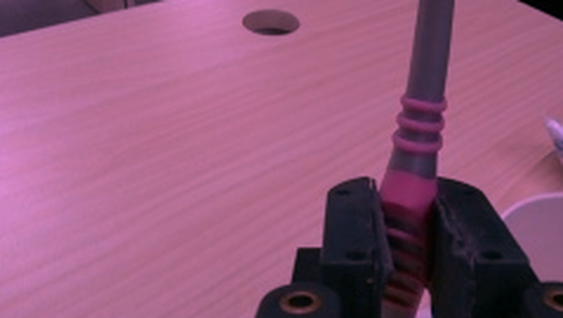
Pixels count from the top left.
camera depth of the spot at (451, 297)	8.0 cm
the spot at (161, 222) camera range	27.8 cm
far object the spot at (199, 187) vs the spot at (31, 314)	the spot at (199, 187)
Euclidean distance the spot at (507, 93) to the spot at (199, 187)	25.1 cm
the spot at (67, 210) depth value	28.5 cm
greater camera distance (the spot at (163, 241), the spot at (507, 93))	the spot at (507, 93)
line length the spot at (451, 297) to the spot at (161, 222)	21.8 cm
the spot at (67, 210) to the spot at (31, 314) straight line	6.3 cm
